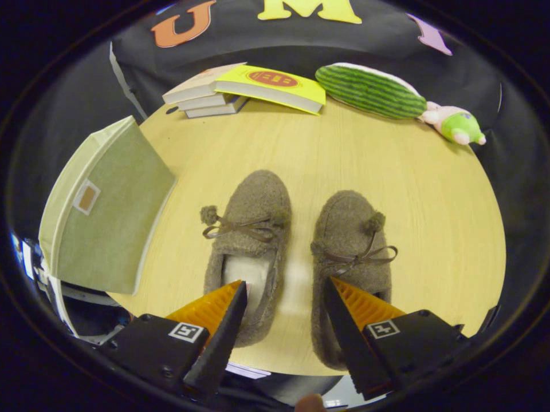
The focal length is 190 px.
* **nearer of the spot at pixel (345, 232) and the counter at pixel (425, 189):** spot at pixel (345, 232)
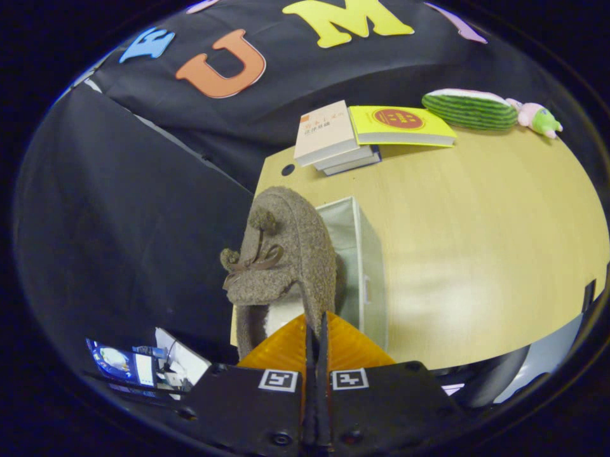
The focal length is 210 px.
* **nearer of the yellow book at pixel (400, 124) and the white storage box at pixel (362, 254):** white storage box
